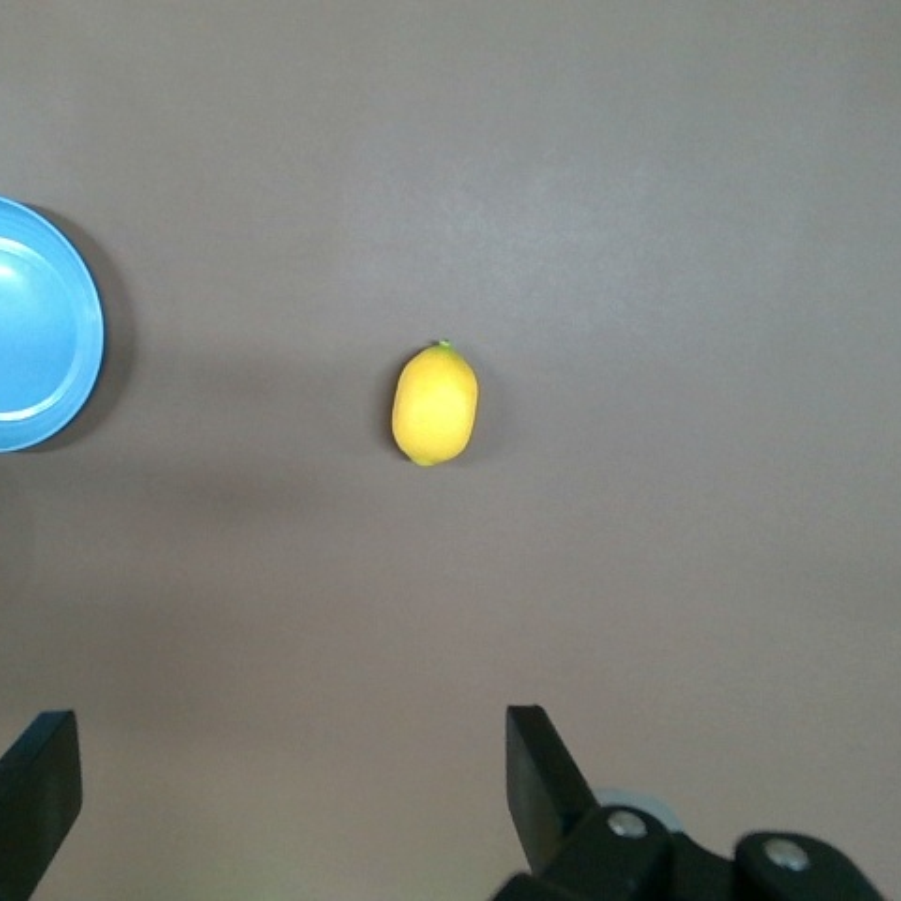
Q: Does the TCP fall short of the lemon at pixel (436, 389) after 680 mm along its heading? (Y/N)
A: N
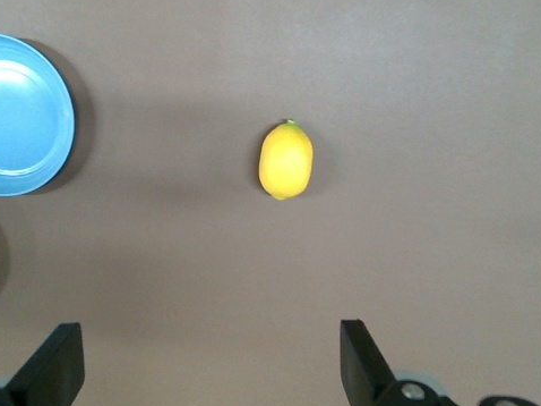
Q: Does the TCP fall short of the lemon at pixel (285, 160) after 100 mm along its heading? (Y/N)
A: Y
